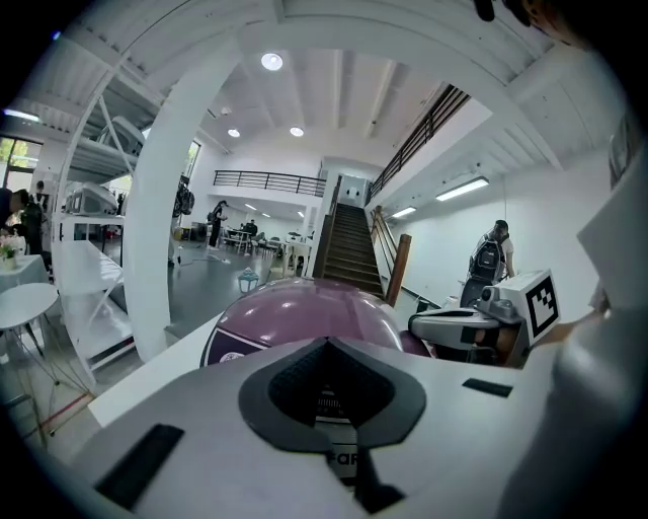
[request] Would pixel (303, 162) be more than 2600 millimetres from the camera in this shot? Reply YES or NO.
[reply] YES
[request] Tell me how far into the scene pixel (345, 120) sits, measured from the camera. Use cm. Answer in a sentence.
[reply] The z-distance from the camera to pixel (345, 120) is 506.2 centimetres.
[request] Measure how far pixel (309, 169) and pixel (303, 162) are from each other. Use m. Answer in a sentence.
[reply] A straight line from pixel (309, 169) to pixel (303, 162) would be 0.446 metres long.
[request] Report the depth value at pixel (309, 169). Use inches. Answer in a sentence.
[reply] Along the camera's viewing axis, pixel (309, 169) is 243.4 inches out.
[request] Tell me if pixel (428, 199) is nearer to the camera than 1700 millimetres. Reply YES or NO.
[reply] NO
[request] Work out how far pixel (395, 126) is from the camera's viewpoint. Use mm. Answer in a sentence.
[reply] From the viewpoint of this photo, pixel (395, 126) is 4609 millimetres away.
